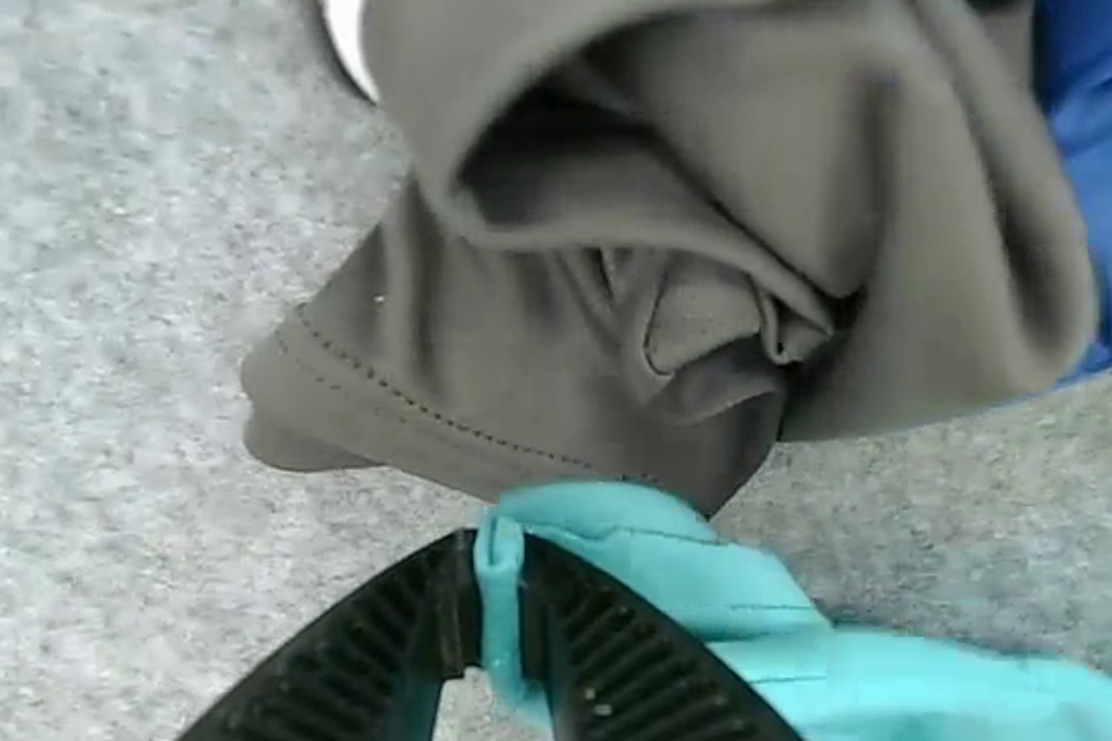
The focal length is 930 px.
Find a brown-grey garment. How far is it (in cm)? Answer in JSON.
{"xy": [572, 305], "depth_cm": 15.4}
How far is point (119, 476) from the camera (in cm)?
17.7
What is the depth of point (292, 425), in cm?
16.4
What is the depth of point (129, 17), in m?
0.137
